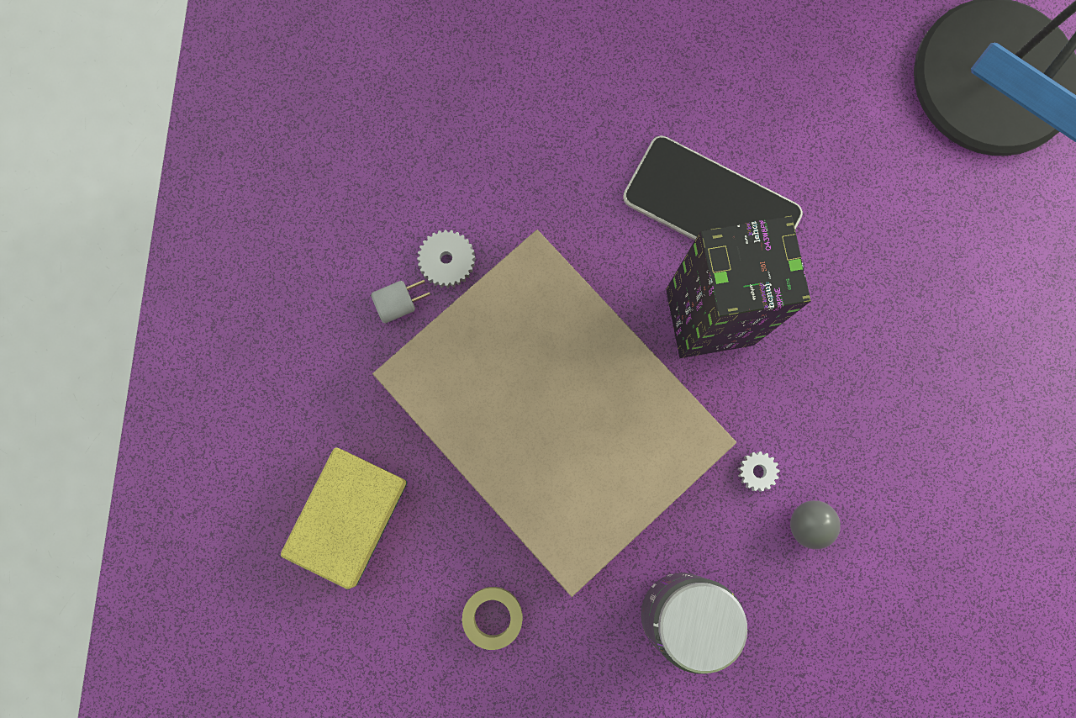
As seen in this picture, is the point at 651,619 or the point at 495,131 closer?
the point at 651,619

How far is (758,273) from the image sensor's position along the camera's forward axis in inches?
29.82

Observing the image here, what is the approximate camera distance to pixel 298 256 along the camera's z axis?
95.6 cm

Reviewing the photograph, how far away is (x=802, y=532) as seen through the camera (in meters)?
0.89

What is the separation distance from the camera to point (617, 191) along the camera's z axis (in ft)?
3.18

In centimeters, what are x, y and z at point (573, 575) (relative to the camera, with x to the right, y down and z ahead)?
(3.0, 18.5, 87.2)

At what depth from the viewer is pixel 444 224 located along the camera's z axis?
963mm

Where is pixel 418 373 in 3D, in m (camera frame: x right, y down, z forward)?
(-0.105, 0.013, 0.898)

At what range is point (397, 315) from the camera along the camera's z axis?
93.4cm

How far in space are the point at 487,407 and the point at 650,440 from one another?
5.71 inches

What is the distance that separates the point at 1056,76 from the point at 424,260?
0.62 m

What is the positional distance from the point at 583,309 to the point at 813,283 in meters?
0.22

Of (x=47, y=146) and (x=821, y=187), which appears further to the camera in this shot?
(x=47, y=146)

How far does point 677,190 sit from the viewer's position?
3.155ft

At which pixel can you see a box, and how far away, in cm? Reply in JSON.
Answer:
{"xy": [554, 411], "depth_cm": 89.4}

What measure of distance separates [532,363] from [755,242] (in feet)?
0.77

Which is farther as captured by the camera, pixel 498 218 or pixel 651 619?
pixel 498 218

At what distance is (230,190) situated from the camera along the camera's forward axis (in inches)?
38.02
